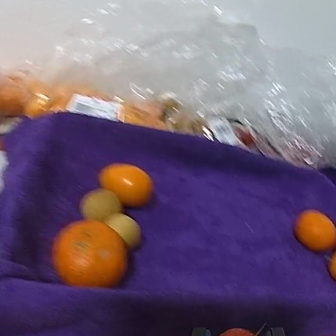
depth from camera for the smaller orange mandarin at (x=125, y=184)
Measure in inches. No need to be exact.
10 inches

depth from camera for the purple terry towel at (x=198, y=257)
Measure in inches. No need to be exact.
9 inches

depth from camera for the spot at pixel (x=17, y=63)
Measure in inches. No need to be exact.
15 inches

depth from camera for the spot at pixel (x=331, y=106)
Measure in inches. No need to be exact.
16 inches

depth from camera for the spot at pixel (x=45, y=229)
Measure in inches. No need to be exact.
8 inches

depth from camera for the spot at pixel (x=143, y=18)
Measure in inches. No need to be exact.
15 inches

